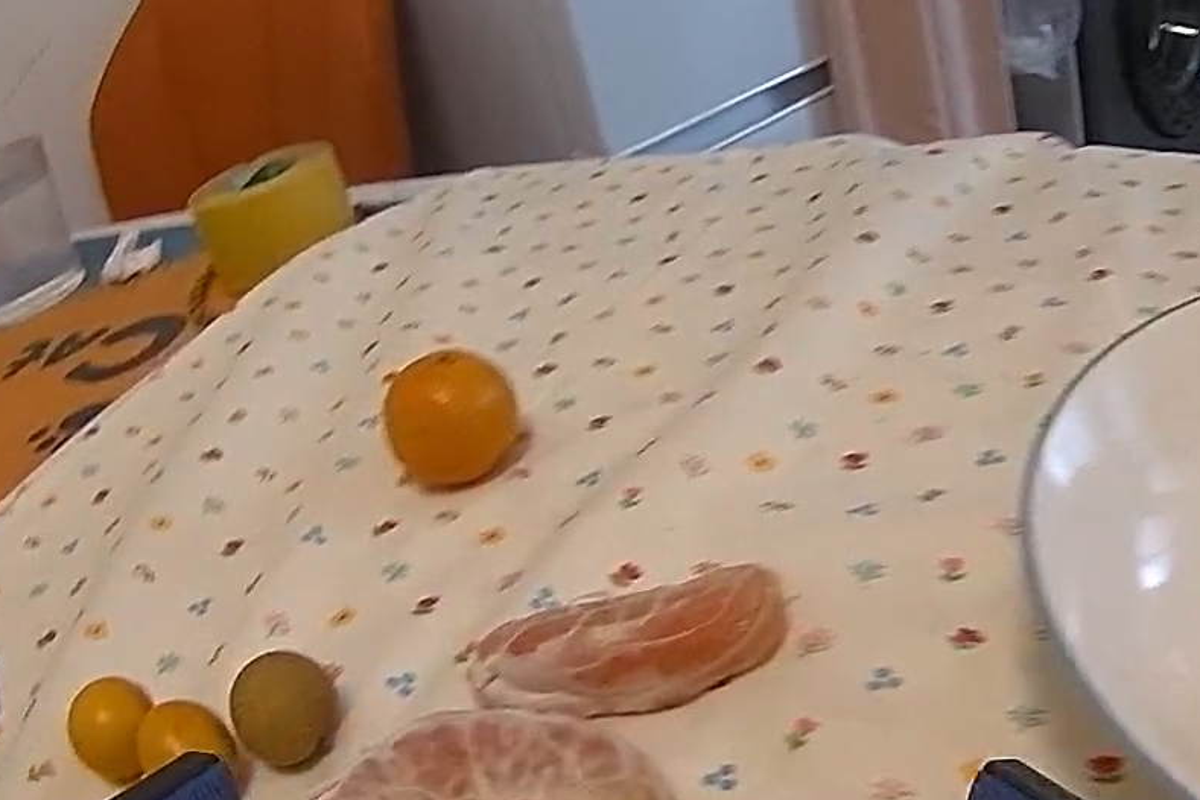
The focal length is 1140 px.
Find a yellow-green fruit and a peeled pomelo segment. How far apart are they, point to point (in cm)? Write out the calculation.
Yellow-green fruit: at (280, 700), depth: about 25.2 cm
Peeled pomelo segment: at (660, 645), depth: about 23.9 cm
Offset in the image plane: about 8.8 cm
Depth offset = 25.2 - 23.9 = 1.3 cm
Straight-line distance = sqrt(offset in the image plane^2 + depth offset^2) = sqrt(8.8^2 + 1.3^2) = 8.9 cm
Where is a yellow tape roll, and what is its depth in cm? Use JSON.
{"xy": [263, 213], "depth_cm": 52.3}
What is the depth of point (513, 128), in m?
1.07
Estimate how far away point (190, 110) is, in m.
1.19
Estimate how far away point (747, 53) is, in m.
1.09
